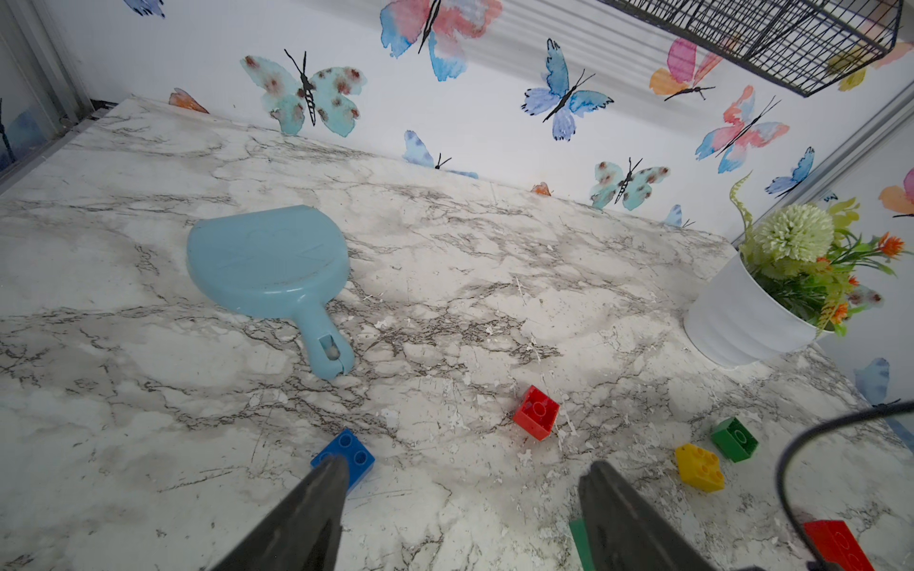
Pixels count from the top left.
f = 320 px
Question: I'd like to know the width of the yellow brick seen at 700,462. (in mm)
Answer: 41

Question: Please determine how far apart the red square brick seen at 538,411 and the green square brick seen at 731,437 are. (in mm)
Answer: 225

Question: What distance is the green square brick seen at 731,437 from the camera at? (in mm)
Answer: 342

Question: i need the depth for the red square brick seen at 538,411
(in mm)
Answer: 300

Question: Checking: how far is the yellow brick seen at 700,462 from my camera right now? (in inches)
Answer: 12.4

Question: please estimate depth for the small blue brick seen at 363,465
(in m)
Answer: 0.226

